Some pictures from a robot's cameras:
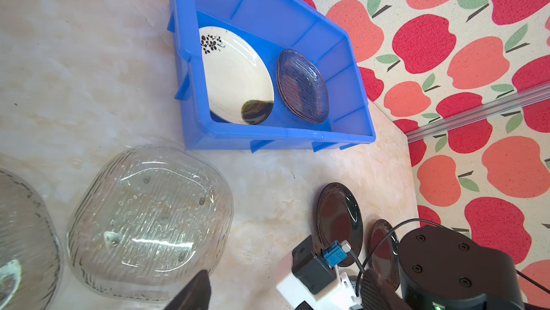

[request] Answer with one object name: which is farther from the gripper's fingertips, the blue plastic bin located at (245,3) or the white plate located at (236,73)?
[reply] blue plastic bin
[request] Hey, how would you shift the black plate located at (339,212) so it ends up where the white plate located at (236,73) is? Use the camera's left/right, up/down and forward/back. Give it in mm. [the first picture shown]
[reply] 191 to the left, 237 up, 90 back
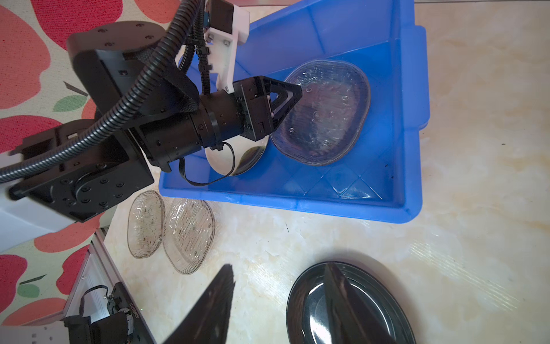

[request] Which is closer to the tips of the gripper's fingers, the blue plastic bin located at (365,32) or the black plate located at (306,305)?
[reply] black plate
